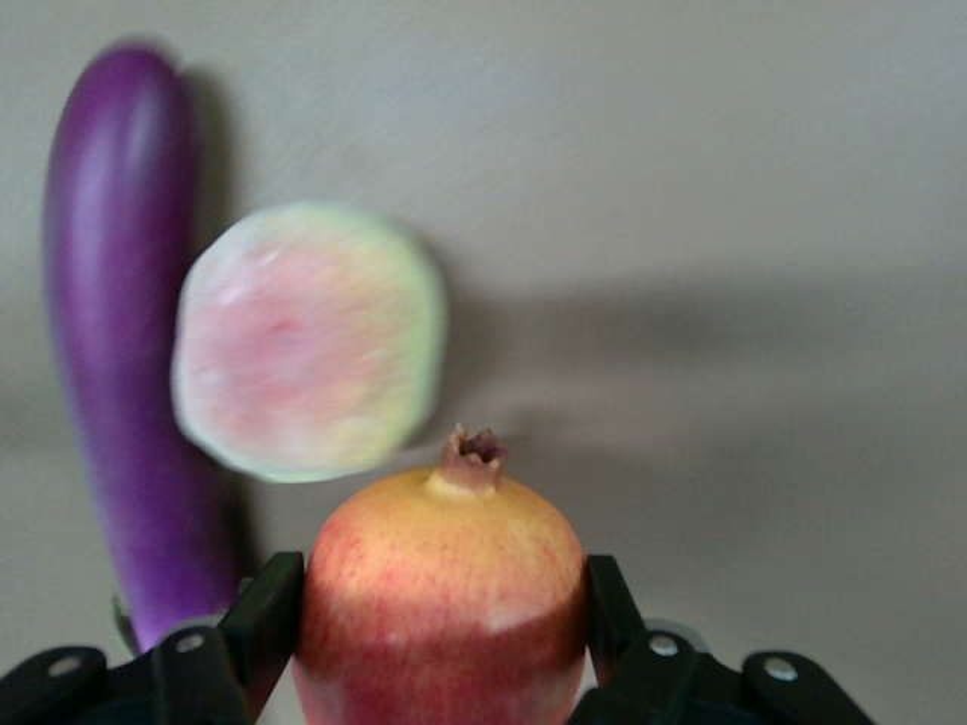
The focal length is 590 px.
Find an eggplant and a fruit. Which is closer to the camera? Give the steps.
Eggplant: at (123, 169), depth ≈ 16.2 cm
Fruit: at (444, 600), depth ≈ 12.3 cm
Depths: 12.3 < 16.2
Answer: fruit
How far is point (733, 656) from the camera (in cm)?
22.7
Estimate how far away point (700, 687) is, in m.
0.10
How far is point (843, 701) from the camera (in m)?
0.09
